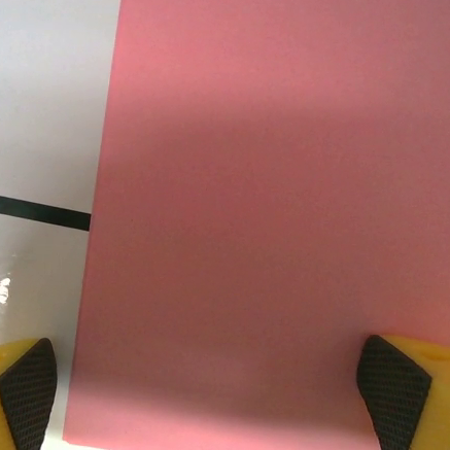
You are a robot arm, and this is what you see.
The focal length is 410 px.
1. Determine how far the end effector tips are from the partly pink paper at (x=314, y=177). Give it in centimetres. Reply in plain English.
4.7 cm.
